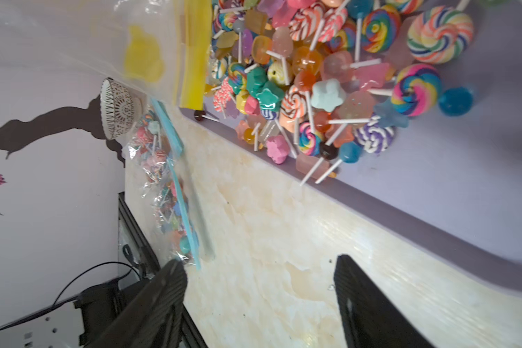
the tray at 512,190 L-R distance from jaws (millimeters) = 124 to the right
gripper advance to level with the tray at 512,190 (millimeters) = 31
